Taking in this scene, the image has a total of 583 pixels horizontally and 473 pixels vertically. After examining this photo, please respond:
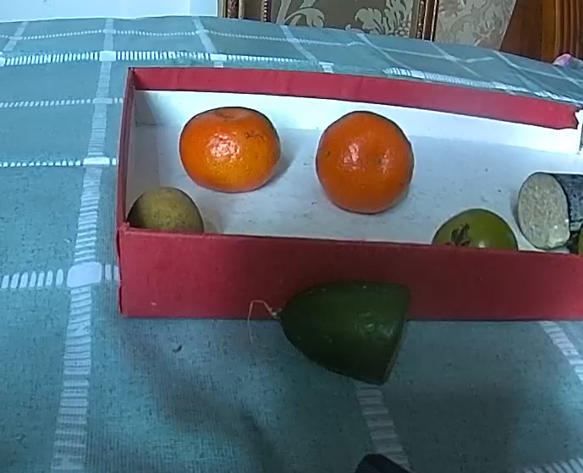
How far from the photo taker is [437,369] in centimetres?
20.3

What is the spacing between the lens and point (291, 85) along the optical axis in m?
0.361

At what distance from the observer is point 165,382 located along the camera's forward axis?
6.99 inches

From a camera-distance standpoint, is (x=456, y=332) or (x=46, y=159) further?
(x=46, y=159)

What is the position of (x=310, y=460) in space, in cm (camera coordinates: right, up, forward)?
(0.7, -5.9, 16.2)

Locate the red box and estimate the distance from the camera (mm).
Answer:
(417,283), 210 mm

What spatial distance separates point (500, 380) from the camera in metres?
0.203

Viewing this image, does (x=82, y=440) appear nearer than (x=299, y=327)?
Yes

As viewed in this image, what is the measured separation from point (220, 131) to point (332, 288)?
4.21 inches

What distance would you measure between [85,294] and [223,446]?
0.081 meters

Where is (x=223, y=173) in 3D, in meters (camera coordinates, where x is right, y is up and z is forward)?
(-0.029, 0.028, 0.273)

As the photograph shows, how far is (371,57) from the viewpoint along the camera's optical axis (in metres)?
0.573

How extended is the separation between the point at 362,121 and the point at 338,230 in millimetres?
48

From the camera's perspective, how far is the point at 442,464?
0.167m

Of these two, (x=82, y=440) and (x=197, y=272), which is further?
(x=197, y=272)

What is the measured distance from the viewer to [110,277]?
219 mm

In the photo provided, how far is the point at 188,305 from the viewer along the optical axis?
0.201 m

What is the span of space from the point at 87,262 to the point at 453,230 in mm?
135

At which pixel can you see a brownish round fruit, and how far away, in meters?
(165, 210), 0.211 meters
